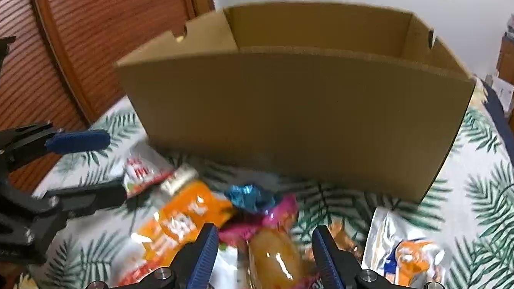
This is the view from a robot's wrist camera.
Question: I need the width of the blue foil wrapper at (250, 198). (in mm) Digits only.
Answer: 19

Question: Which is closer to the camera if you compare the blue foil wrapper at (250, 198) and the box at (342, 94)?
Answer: box

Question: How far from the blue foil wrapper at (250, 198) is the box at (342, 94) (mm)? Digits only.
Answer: 91

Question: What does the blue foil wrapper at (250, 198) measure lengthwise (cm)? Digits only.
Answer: 3.4

